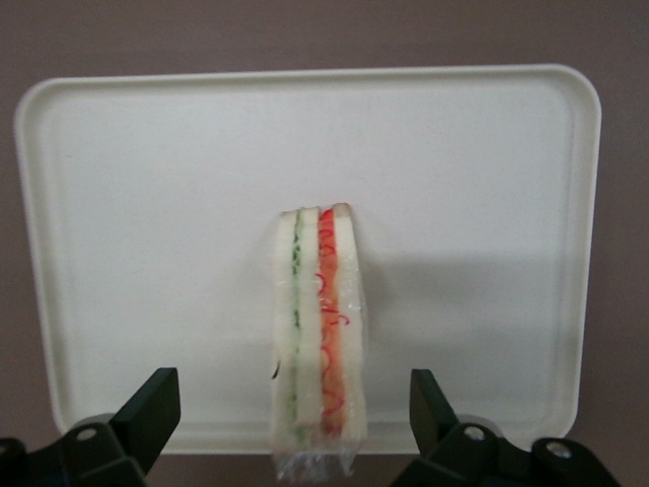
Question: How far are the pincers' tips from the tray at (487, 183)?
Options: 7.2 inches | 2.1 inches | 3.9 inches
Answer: 7.2 inches

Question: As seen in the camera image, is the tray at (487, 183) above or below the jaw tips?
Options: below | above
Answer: above

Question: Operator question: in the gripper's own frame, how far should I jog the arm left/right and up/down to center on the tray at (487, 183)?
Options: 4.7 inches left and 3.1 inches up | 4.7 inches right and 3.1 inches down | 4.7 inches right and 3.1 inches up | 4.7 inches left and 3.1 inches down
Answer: 4.7 inches right and 3.1 inches up

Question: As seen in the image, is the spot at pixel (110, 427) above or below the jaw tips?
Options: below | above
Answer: below

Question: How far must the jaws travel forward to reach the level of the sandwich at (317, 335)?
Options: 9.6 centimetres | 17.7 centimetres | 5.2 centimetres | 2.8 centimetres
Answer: 5.2 centimetres

